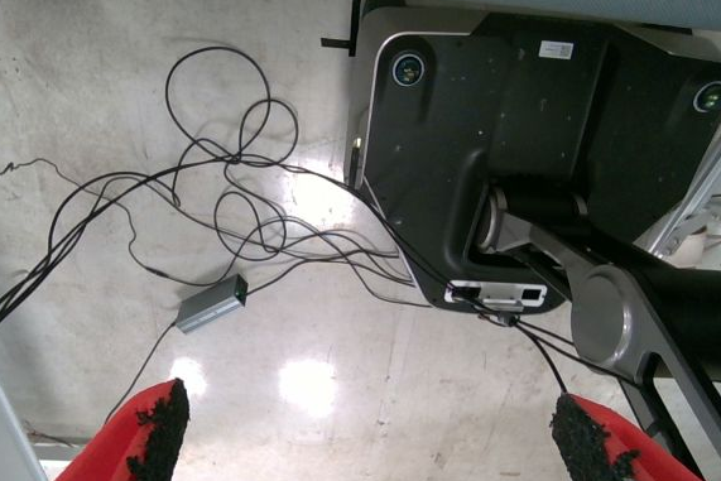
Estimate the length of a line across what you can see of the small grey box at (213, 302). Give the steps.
Real span ≈ 21.8 cm
Opposite edges: (175, 321), (247, 286)
Span in pixels = √((247 - 175)² + (321 - 286)²) = 80 px
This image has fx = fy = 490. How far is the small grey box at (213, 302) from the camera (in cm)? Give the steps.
Depth = focal length · real span / span in pixels = 490 · 21.8 / 80 = 133.5 cm
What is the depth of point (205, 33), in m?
0.98
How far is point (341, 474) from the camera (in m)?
2.04
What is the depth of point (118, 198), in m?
1.21
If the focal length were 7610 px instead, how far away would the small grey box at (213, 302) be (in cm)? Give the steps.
Depth = focal length · real span / span in pixels = 7610 · 21.8 / 80 = 2073.7 cm
